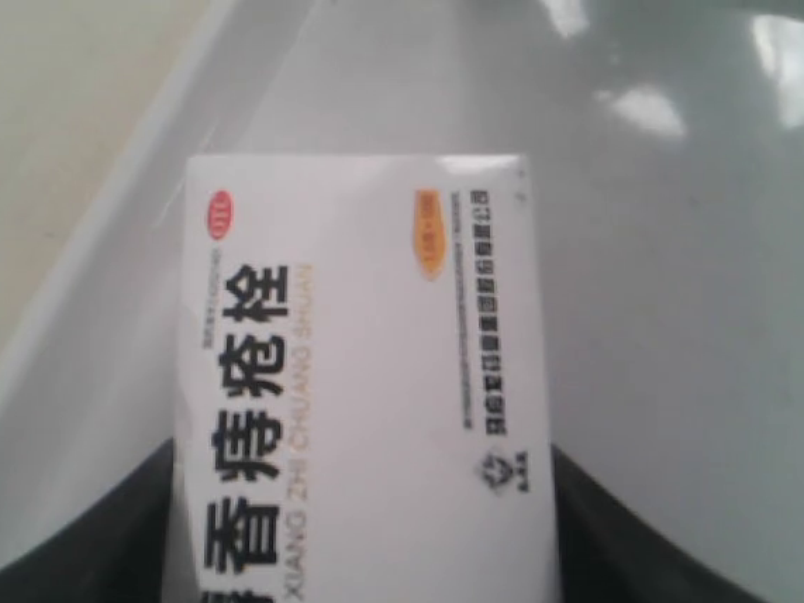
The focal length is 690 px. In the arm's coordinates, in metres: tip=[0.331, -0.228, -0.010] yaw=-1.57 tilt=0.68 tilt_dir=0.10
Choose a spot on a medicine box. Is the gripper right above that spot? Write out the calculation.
Medicine box: pixel (365, 424)
Spot straight below the gripper: (371, 491)
Gap right in the picture ~ 0.001 m
Gap up in the picture ~ 0.008 m
Picture right, in the arm's axes = (cos(yaw), sin(yaw)) = (cos(-1.57), sin(-1.57)) = (0.001, -1.000)
Picture up, in the arm's axes = (-sin(yaw), cos(yaw)) = (1.000, 0.001)
Move = gap right * picture right + gap up * picture up = 0.001 * (0.001, -1.000) + 0.008 * (1.000, 0.001) = (0.008, -0.001) m
Target = tip + move = (0.331, -0.228) + (0.008, -0.001) = (0.339, -0.229) m
Length of the move = sqrt(0.008**2 + (-0.001)**2) = 0.008 m
Lined up (within 0.02 m)? 0.008 < 0.02, so yes
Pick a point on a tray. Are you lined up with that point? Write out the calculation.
Tray: pixel (675, 282)
Spot straight below the gripper: (371, 491)
Gap right in the picture ~ 0.061 m
Gap up in the picture ~ 0.043 m
Picture right, in the arm's axes = (cos(yaw), sin(yaw)) = (cos(-1.57), sin(-1.57)) = (0.001, -1.000)
Picture up, in the arm's axes = (-sin(yaw), cos(yaw)) = (1.000, 0.001)
Move = gap right * picture right + gap up * picture up = 0.061 * (0.001, -1.000) + 0.043 * (1.000, 0.001) = (0.043, -0.061) m
Target = tip + move = (0.331, -0.228) + (0.043, -0.061) = (0.374, -0.289) m
Length of the move = sqrt(0.043**2 + (-0.061)**2) = 0.075 m
Lined up (within 0.02 m)? 0.075 >= 0.02, so no
